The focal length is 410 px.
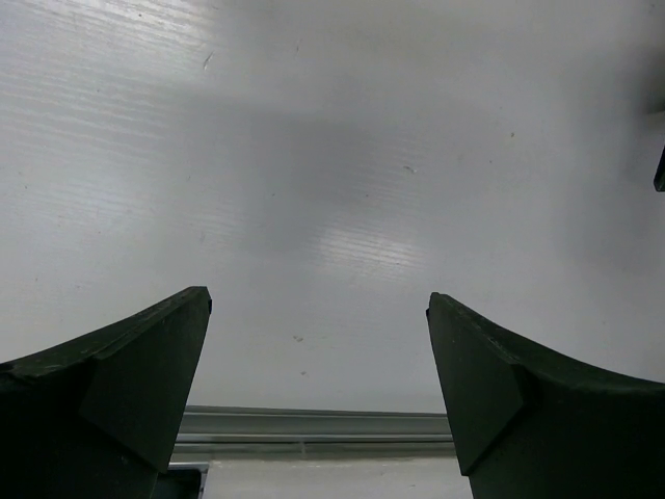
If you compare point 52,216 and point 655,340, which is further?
point 655,340

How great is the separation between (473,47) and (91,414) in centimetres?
26.7

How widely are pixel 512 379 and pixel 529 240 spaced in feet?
0.933

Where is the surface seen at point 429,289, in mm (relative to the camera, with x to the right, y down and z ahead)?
(80, 30, 336)

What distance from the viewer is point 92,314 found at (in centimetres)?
28.5

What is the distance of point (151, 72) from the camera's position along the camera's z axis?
0.722ft

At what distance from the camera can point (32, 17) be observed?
199 mm

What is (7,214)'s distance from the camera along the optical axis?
0.790 ft

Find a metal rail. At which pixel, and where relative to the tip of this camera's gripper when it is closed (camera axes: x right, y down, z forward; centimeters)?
(313, 424), offset (-1.3, 15.0, 24.6)

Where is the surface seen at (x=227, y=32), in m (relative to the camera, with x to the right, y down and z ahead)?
(-0.057, -0.119, 0.218)

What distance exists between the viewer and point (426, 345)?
0.367 meters

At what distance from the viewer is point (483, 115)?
0.890ft

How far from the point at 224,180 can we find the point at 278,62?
0.254ft

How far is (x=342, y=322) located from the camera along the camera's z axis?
1.096 feet

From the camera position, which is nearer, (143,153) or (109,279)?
(143,153)

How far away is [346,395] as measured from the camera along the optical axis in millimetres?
379

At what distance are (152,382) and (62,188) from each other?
190 millimetres

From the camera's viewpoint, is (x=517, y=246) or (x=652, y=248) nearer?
(x=517, y=246)
